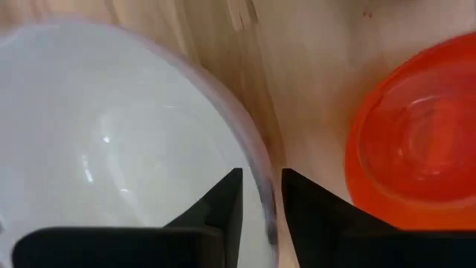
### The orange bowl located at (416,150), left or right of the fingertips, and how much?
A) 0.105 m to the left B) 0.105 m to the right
B) 0.105 m to the right

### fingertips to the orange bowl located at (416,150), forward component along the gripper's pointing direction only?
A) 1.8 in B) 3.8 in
A) 1.8 in

